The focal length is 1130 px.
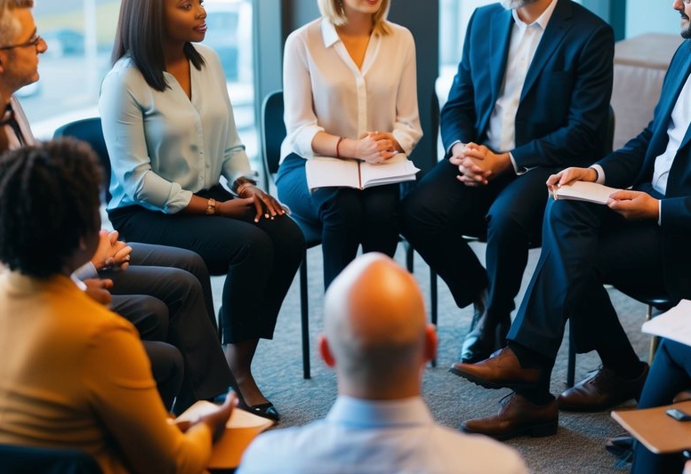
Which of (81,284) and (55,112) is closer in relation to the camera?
(81,284)

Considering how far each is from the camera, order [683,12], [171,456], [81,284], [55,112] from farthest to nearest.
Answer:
[55,112], [683,12], [81,284], [171,456]

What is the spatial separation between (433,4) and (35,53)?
110 inches

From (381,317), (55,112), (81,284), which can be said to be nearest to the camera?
(381,317)

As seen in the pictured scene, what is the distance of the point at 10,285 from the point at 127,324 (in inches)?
8.4

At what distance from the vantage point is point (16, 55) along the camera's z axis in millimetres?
3099

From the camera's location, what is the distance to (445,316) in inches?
179

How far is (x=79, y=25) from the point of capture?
16.1 ft

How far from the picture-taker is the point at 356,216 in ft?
12.6

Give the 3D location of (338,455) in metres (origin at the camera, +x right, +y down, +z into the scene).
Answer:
(-0.01, 0.32, 1.69)

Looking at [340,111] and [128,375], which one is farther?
[340,111]

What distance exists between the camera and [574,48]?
12.6ft

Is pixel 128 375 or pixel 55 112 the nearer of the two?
pixel 128 375

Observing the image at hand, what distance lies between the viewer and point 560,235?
3.49 metres

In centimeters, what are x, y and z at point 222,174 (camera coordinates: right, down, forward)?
(-43, -22, 398)

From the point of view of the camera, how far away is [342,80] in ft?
13.1

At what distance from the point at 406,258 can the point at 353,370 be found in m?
2.70

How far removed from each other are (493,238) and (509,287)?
19 centimetres

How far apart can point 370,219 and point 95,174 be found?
1.83 meters

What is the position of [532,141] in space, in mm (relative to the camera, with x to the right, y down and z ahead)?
(646, -329, 3886)

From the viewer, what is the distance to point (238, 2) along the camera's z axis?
5.63m

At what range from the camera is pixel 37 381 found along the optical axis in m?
1.96

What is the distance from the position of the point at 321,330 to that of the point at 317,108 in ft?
2.87
